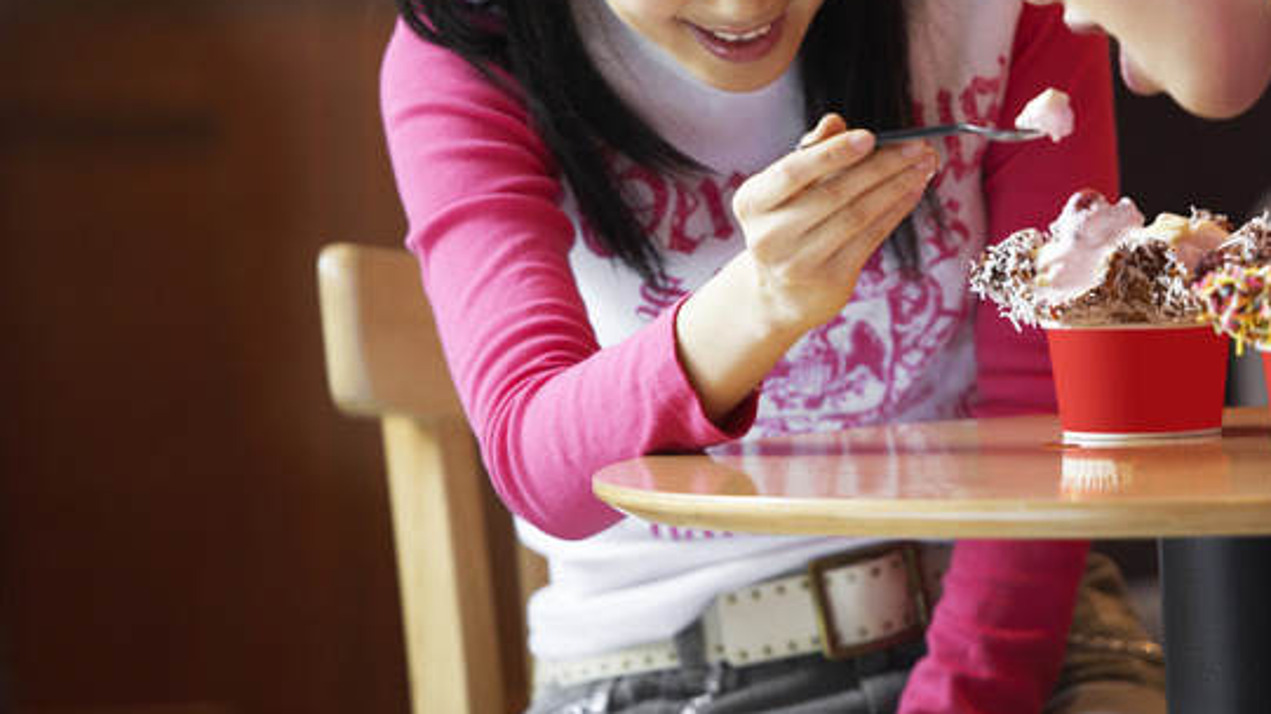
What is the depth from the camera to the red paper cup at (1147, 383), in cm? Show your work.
Opposite edges: (1053, 382), (1226, 378)
True span across the view: about 8.6 cm
Span in pixels = sqrt((1226 - 1053)^2 + (382 - 378)^2) = 173 px
Focal length: about 5960 px
Depth = focal length * true span / span in pixels = 5960 * 8.6 / 173 = 296.3 cm
